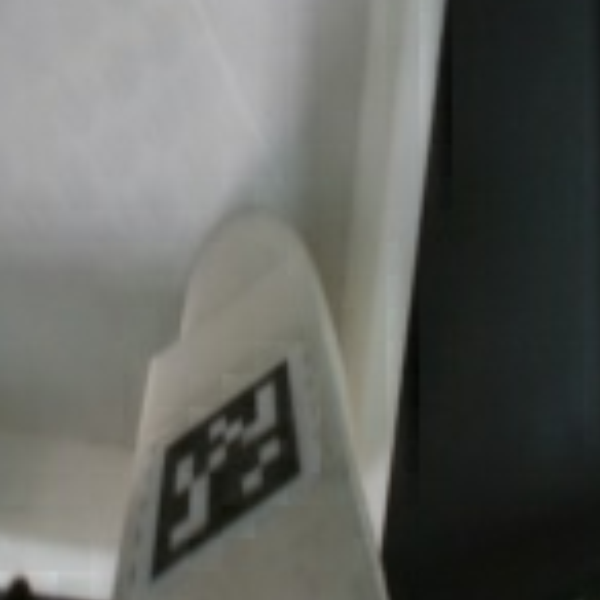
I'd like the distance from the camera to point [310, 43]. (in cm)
Its depth is about 13.8 centimeters.

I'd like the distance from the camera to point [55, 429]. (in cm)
Its depth is about 14.8 centimeters.

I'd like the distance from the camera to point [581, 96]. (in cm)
Its depth is about 14.7 centimeters.

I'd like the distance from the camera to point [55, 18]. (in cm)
Its depth is about 13.1 centimeters.

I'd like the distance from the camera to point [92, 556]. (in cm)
Its depth is about 13.1 centimeters.

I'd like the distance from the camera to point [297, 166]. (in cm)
Its depth is about 14.3 centimeters.

